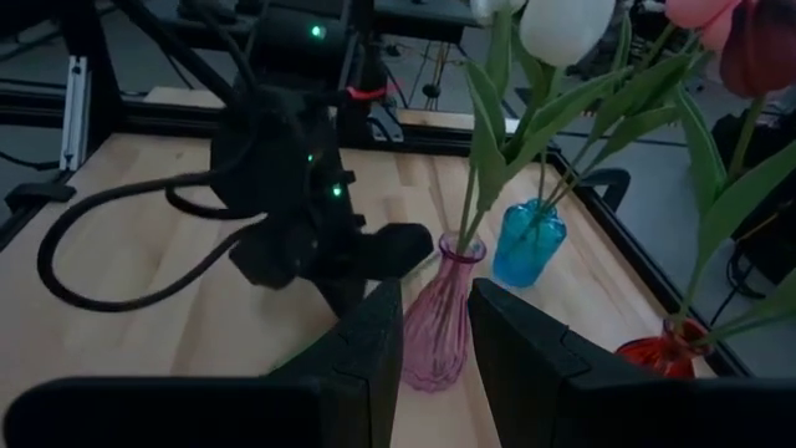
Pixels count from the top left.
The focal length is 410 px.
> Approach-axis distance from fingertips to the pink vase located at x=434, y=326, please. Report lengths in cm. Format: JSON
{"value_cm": 18.2}
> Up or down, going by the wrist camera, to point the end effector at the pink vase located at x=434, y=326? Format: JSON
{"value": "down"}
